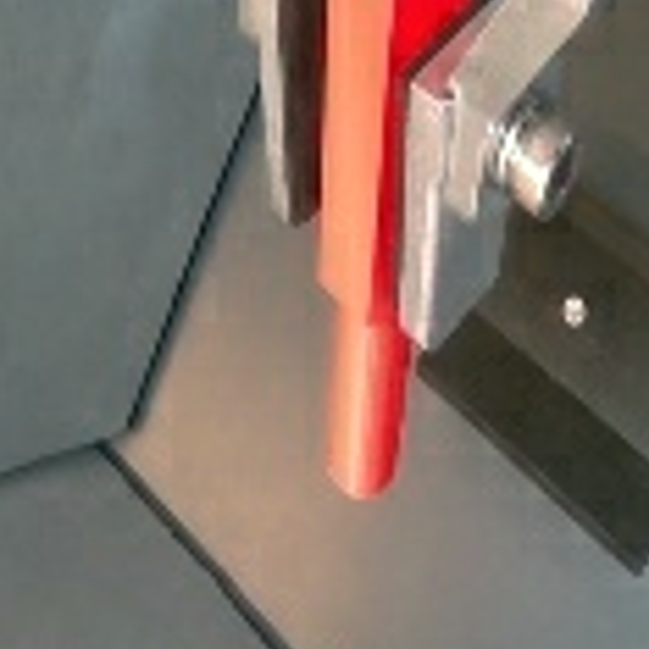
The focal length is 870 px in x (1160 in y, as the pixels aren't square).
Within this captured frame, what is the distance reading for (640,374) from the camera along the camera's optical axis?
1.252 feet

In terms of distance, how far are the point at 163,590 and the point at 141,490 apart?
55 millimetres

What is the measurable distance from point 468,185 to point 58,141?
38.8 centimetres

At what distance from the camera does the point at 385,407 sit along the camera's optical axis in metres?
0.164

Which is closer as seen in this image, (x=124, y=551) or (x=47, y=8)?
(x=47, y=8)

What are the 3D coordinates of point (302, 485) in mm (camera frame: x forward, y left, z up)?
(465, 12, -65)

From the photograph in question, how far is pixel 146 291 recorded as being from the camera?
0.493 meters

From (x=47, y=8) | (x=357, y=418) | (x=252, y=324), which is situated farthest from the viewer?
(x=252, y=324)

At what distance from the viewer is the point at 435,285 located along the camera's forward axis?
12.9 centimetres

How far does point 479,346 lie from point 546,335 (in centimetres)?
3.1

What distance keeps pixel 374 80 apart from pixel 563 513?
0.311 meters

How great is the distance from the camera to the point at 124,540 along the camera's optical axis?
0.494 m

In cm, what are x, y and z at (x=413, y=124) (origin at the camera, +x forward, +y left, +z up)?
(11.7, -1.2, 2.0)

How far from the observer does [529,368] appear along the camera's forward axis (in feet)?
1.314

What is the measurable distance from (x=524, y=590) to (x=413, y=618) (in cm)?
5.9

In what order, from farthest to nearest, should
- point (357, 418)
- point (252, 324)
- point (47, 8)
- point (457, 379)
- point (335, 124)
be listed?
point (252, 324) > point (47, 8) > point (457, 379) > point (357, 418) > point (335, 124)

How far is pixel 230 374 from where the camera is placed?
487mm

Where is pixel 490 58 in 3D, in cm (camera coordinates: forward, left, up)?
(11.0, -2.1, 2.5)

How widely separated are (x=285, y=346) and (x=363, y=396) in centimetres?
31.1

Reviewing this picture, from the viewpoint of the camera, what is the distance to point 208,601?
476 millimetres

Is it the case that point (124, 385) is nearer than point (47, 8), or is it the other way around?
point (47, 8)

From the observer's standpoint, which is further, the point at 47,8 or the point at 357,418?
the point at 47,8

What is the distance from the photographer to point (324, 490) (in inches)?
18.07
